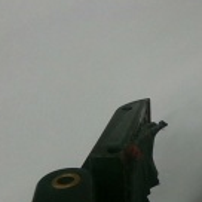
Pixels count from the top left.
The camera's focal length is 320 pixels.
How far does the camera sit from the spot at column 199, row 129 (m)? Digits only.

0.136

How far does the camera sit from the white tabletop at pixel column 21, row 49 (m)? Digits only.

0.209

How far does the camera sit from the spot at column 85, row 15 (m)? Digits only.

0.205

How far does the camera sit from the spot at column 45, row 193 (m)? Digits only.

0.069

